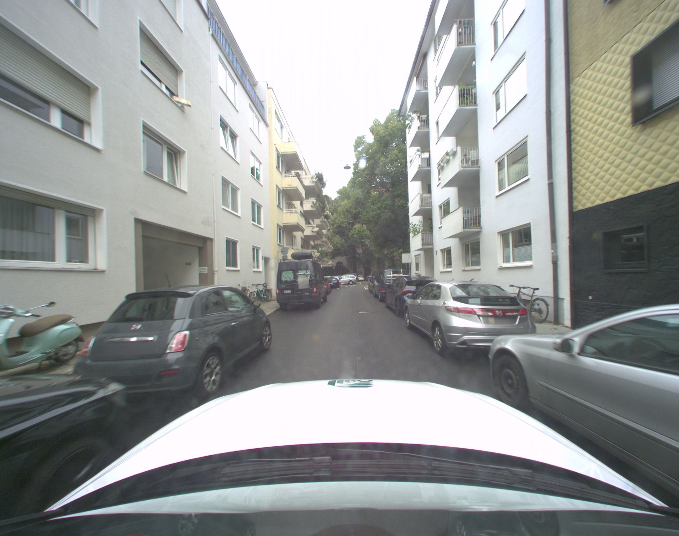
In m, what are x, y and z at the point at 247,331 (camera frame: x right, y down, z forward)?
(-1.63, 1.13, 4.95)

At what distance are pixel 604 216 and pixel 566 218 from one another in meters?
1.15

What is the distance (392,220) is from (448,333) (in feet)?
100

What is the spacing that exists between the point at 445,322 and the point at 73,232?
840cm

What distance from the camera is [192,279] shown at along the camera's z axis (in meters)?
11.4

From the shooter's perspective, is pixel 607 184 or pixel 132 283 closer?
pixel 607 184

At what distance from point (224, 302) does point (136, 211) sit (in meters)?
5.18

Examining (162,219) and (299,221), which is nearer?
(162,219)

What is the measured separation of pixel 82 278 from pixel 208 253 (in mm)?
5347

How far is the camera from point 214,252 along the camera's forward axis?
1187 cm

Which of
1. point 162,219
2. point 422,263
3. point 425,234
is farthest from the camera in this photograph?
point 422,263

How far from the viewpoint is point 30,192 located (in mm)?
5325

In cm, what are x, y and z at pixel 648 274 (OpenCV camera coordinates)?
(593, 13, 513)

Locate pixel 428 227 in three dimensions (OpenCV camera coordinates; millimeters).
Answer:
(6807, -3057, 20904)

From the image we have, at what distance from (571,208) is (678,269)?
8.61 ft

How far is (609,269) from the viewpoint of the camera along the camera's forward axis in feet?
19.6

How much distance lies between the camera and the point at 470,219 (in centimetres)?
1405

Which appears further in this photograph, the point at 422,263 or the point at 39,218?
the point at 422,263

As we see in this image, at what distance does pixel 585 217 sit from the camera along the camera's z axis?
21.3 ft

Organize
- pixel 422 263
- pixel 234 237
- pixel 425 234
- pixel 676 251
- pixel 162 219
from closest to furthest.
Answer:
1. pixel 676 251
2. pixel 162 219
3. pixel 234 237
4. pixel 425 234
5. pixel 422 263

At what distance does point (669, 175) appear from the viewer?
4.81m

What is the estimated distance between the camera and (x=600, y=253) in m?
6.15

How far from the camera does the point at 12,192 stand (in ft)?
16.7
